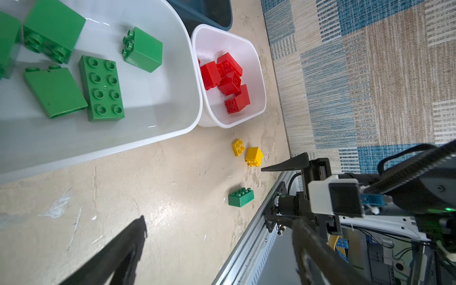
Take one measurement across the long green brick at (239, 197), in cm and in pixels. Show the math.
Actual size ≈ 6.7 cm
Edges: (228, 203), (253, 191)
Size in the image = √((253 − 228)² + (203 − 191)²) = 28 px
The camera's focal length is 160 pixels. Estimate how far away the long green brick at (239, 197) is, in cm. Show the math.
Depth = focal length × actual size / size in the image = 160 × 6.7 / 28 = 38.3 cm
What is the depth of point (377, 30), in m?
0.52
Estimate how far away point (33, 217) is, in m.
0.15
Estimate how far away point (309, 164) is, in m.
0.27
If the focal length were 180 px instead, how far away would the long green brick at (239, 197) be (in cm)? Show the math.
Depth = focal length × actual size / size in the image = 180 × 6.7 / 28 = 43.1 cm
